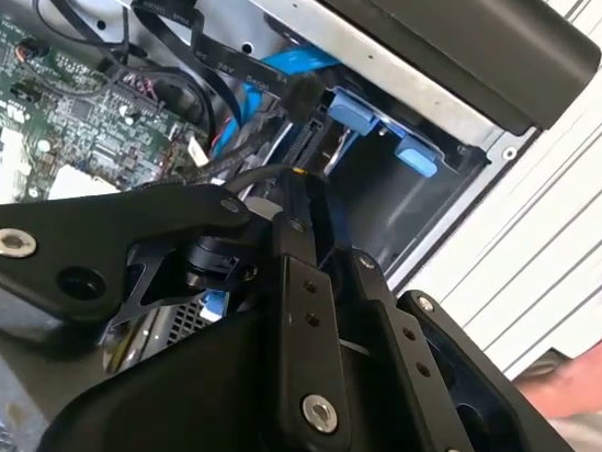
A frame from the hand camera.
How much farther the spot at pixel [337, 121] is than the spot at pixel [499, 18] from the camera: 32 mm.
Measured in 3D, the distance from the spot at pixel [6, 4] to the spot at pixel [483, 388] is 336 mm.
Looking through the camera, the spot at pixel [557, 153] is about 330 mm away.
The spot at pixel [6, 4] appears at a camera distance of 267 mm.
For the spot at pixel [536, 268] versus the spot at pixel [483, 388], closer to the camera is the spot at pixel [483, 388].
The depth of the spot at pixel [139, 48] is 273 mm.
